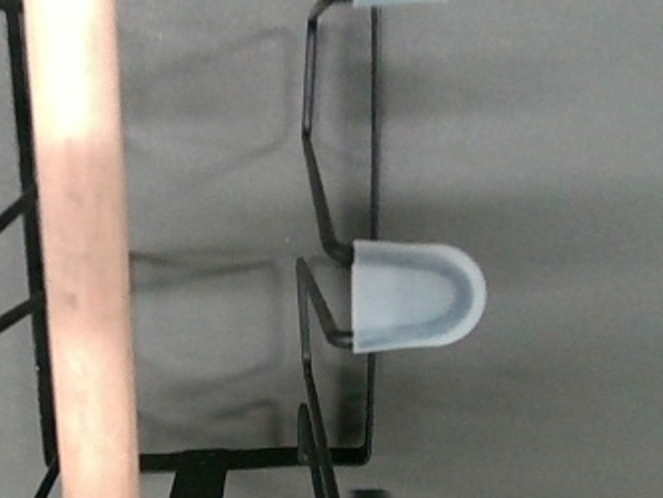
Depth to the point at x=166, y=403, please. 31.0 cm
Say the depth of the point at x=614, y=485. 33.2 cm
How far is the rod at x=78, y=175 from where the picture was taken? 11.0 cm
